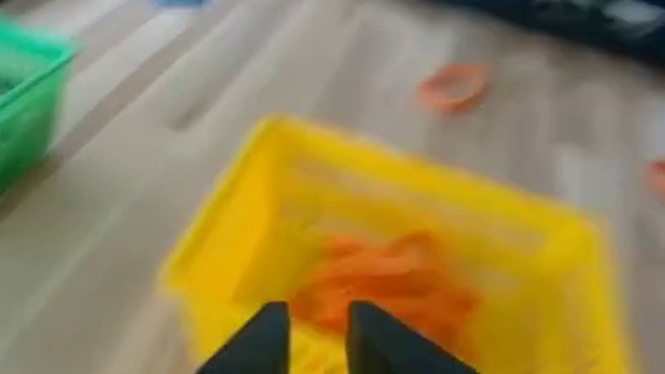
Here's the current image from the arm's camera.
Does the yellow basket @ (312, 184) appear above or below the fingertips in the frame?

above

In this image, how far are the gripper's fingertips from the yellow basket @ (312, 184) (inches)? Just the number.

6

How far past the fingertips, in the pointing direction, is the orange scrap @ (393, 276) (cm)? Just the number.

12

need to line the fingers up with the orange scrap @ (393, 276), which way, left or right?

right

